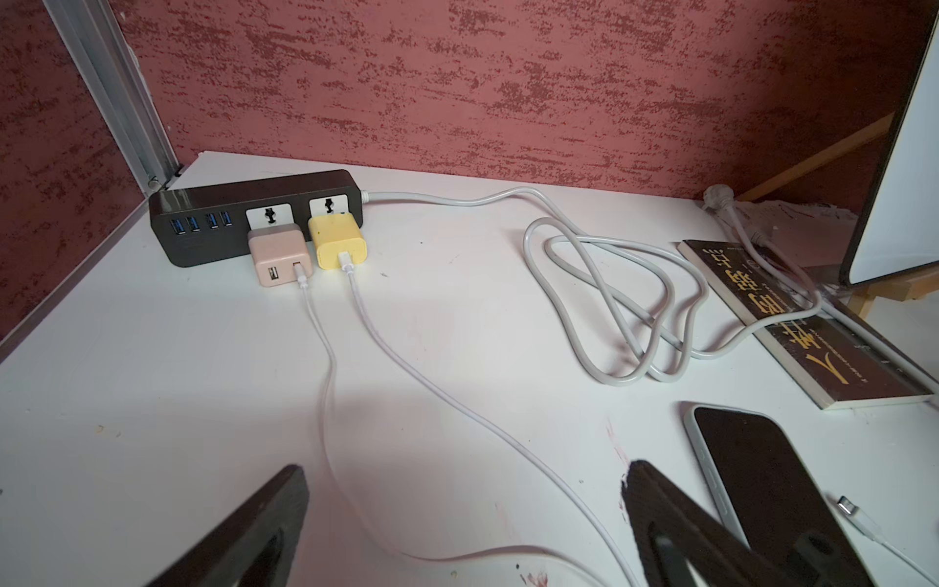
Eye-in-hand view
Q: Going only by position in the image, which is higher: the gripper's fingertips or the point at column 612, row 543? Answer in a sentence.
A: In the image, the gripper's fingertips appear higher than the point at column 612, row 543.
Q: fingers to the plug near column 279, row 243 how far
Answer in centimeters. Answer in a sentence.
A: Measured from the fingertips, the plug near column 279, row 243 is 24.9 centimeters away.
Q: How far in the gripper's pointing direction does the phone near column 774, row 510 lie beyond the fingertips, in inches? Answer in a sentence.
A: Measured along the approach axis, the fingertips are short of the phone near column 774, row 510 by 2.5 inches.
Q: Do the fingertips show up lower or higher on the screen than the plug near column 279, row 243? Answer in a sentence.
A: The fingertips are lower in the picture.
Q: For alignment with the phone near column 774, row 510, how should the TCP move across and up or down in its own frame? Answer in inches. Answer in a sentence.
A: In gripper coordinates, pointing the fingers straight at the phone near column 774, row 510 calls for a shift of 7.6 inches right and 4.7 inches down.
